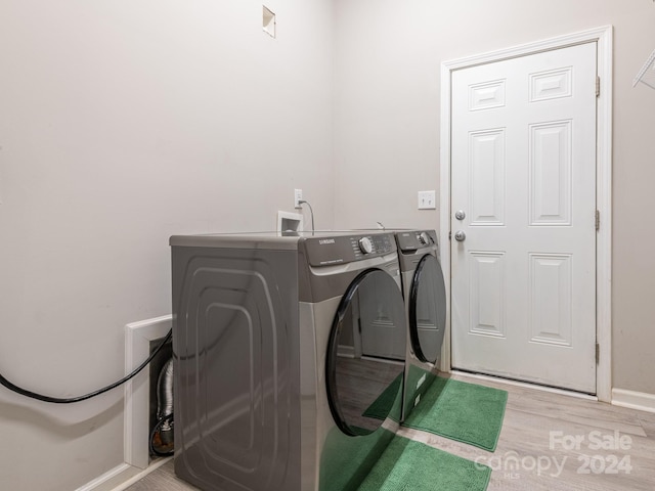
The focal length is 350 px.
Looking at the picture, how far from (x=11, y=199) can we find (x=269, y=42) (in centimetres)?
154

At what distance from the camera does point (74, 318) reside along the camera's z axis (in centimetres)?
116

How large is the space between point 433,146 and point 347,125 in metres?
0.68

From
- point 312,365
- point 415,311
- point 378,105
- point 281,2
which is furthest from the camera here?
point 378,105

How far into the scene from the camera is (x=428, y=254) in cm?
186

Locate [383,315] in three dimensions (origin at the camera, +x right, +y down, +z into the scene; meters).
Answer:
(0.20, 0.25, 1.26)

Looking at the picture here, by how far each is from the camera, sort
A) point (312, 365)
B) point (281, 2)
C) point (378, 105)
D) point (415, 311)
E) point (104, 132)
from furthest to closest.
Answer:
point (378, 105), point (281, 2), point (415, 311), point (104, 132), point (312, 365)

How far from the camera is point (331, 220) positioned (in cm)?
263

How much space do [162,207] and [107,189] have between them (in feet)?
0.71

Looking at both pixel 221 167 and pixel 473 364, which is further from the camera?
pixel 473 364

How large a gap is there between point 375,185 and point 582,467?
183 centimetres

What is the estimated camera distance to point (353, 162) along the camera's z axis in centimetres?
259

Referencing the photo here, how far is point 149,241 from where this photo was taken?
1389 millimetres

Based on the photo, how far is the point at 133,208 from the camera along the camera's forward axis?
1.33 m

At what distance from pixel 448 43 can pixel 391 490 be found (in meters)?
2.41

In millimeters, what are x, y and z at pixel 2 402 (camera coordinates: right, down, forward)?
(-921, 445, 1001)

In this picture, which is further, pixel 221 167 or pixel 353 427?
pixel 221 167

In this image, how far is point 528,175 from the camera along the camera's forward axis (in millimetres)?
2039

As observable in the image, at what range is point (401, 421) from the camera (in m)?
1.64

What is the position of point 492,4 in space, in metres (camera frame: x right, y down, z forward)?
(0.98, -1.43, 2.10)

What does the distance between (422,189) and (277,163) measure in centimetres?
95

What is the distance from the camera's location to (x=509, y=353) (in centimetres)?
212

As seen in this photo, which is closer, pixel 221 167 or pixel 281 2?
pixel 221 167
